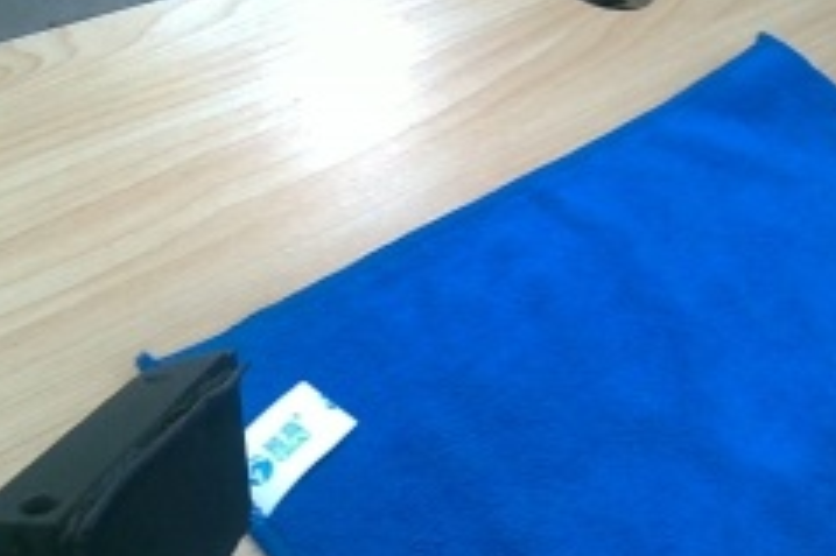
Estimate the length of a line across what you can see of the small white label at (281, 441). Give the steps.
True span ≈ 2.1 cm
Endpoints: (257, 417), (309, 469)
Apparent span = √((309 − 257)² + (469 − 417)²) = 74 px
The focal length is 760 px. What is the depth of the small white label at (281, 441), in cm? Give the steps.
Depth = focal length × true span / apparent span = 760 × 2.1 / 74 = 21.6 cm
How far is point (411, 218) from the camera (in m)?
0.263
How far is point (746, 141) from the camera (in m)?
0.312
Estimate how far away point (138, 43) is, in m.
0.300
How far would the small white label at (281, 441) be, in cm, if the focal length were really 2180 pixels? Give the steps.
Depth = focal length × true span / apparent span = 2180 × 2.1 / 74 = 61.9 cm
